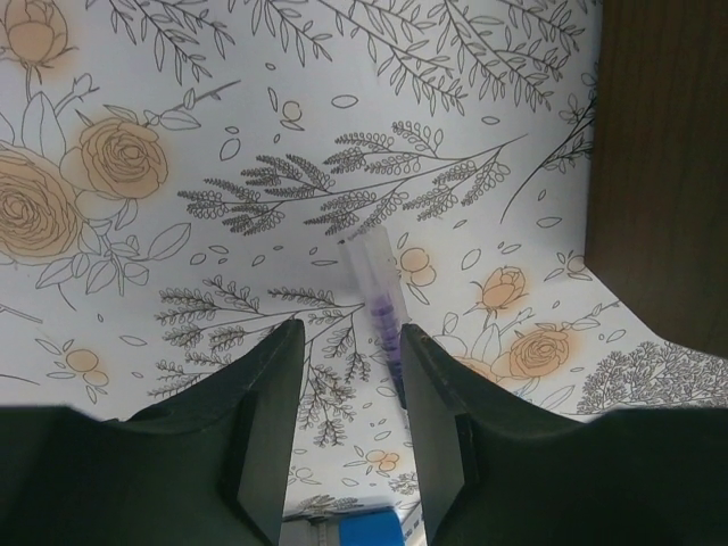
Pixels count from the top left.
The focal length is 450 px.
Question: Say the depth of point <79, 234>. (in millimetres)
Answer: around 153 mm

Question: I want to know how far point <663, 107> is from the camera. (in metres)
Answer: around 0.111 m

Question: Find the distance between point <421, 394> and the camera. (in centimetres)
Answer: around 10.1 cm

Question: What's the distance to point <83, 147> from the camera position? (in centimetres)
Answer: around 13.9 cm

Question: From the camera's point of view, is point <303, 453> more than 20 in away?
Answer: no

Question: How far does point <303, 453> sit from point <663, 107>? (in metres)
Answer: around 0.193 m

